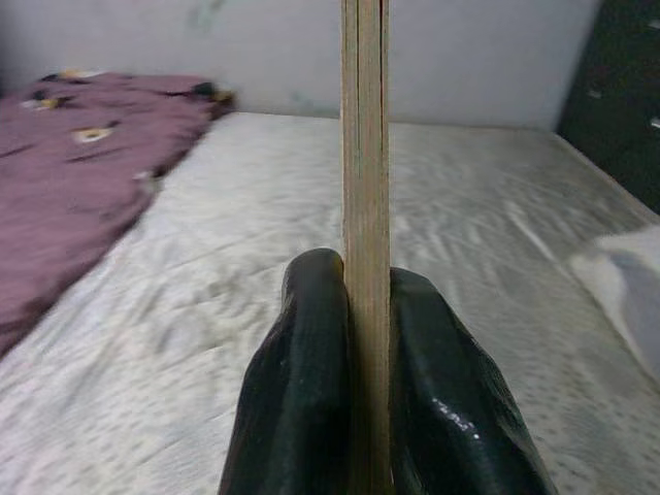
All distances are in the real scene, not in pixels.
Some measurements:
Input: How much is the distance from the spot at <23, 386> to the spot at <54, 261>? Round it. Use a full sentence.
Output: From the spot at <23, 386> to the spot at <54, 261> it is 0.22 m.
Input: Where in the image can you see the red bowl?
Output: The camera can't see the red bowl from here.
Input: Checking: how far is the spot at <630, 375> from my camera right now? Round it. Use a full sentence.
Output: The z-distance from the camera to the spot at <630, 375> is 0.54 m.
